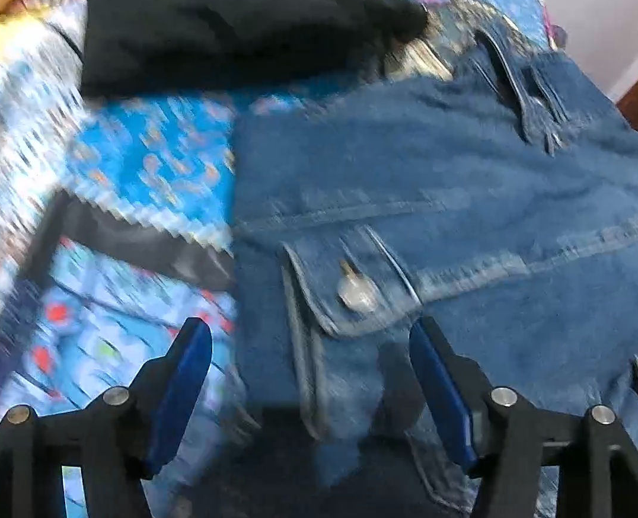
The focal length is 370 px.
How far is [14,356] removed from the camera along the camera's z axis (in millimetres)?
152

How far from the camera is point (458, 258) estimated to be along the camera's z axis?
176mm

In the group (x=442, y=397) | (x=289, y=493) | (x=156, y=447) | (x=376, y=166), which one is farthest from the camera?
(x=376, y=166)

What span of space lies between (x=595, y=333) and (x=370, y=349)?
136mm

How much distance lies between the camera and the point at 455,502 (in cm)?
10.6

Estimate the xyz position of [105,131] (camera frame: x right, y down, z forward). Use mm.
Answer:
(-150, -87, 213)

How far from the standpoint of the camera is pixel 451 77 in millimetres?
252

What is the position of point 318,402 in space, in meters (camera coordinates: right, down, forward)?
(0.000, 0.057, 0.137)

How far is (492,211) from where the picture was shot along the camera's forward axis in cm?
20.0

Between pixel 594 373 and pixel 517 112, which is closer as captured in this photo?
pixel 594 373

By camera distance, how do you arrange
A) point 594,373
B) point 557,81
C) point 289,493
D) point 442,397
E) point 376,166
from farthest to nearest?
point 557,81, point 376,166, point 594,373, point 289,493, point 442,397

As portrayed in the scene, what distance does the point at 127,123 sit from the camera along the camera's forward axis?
0.22m

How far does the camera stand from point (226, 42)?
21.0 centimetres

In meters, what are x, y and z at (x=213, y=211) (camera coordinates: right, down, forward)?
(-0.066, -0.029, 0.220)

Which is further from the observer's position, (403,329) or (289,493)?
(403,329)

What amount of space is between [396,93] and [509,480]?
0.26m

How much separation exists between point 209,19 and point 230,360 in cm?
21.2

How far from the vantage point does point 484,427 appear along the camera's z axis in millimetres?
69

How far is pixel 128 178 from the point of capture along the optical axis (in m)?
0.21

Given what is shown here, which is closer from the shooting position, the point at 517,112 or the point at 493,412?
the point at 493,412

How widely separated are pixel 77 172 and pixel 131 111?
6.4cm

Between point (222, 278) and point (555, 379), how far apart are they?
188 millimetres
